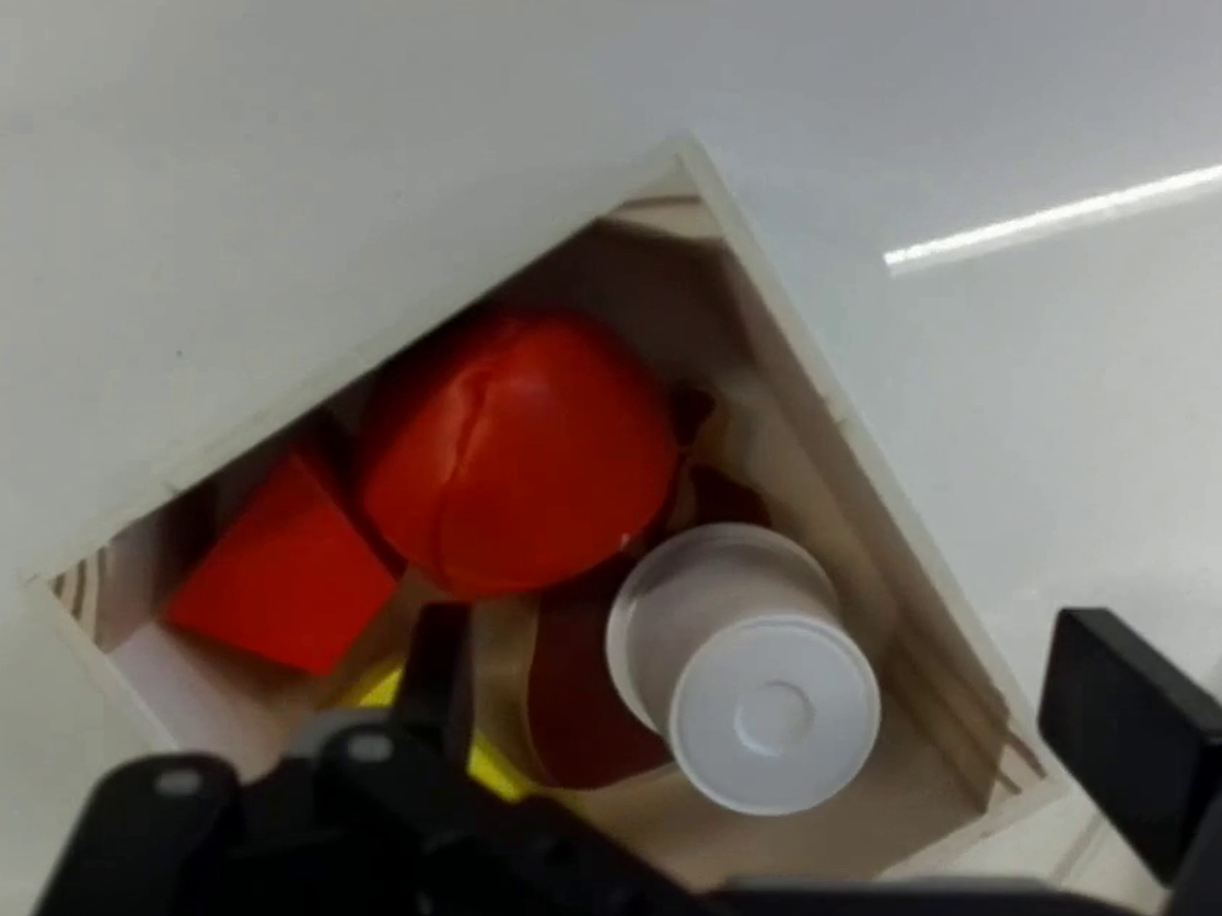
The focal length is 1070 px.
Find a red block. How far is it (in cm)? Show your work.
Pixel: (284, 570)
Endpoints: (237, 651), (353, 503)
Span in pixels = sqrt((353 - 237)^2 + (651 - 503)^2) = 188 px
Actual span ≈ 3.5 cm
Distance = focal length * actual span / span in pixels = 1070 * 3.5 / 188 = 19.9 cm
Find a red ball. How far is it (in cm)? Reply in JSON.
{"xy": [523, 459], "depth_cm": 18.2}
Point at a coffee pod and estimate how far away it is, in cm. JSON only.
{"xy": [771, 714], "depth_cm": 18.2}
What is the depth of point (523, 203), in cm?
22.2
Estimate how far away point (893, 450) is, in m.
0.234
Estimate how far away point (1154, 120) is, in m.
0.220
